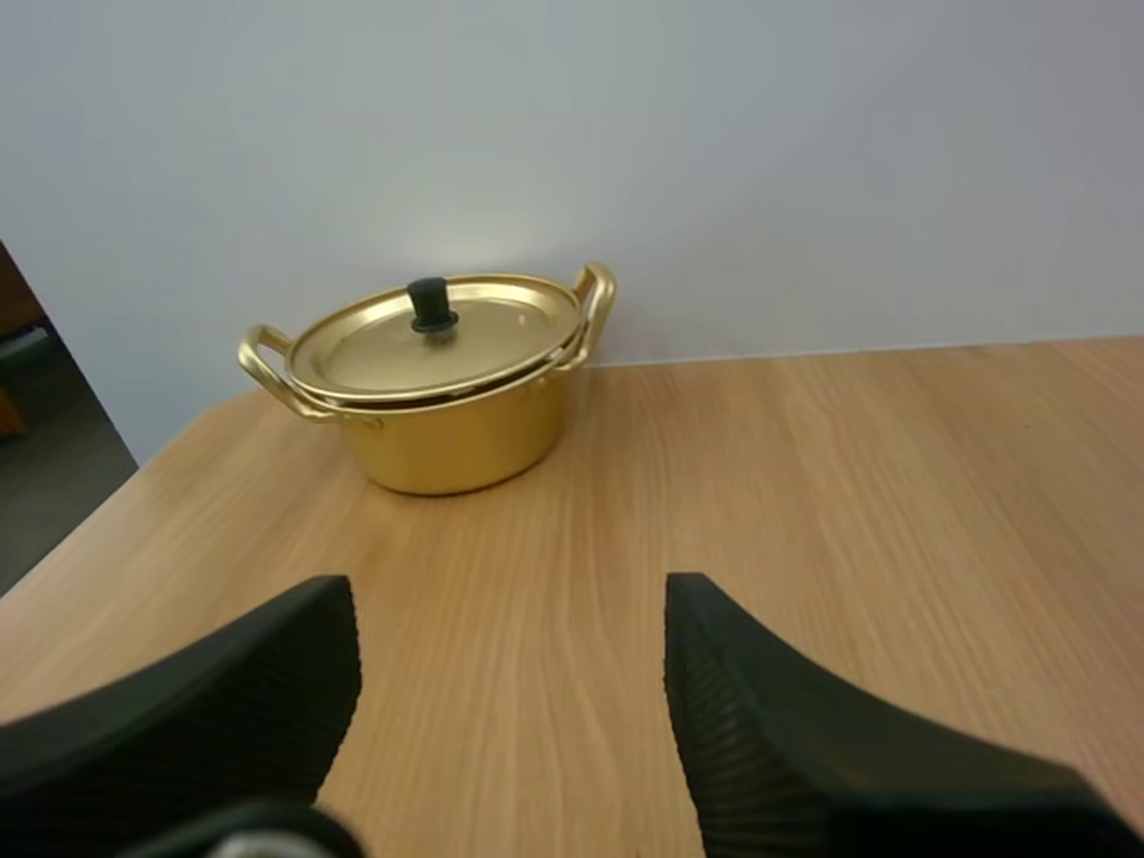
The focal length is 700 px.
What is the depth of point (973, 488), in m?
0.345
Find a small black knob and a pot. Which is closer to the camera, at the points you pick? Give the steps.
Small black knob: pixel (431, 301), depth ≈ 38.8 cm
Pot: pixel (456, 420), depth ≈ 35.2 cm
Depths: 35.2 < 38.8
Closer: pot
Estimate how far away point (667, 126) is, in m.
0.415
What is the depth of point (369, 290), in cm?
48.8
